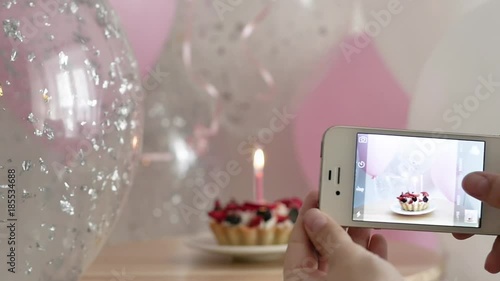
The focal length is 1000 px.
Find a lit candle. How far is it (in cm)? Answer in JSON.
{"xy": [258, 174], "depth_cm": 147.5}
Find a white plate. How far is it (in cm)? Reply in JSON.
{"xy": [236, 250], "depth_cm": 139.2}
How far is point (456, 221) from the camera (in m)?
1.12
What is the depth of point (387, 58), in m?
1.73
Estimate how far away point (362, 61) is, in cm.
174.8
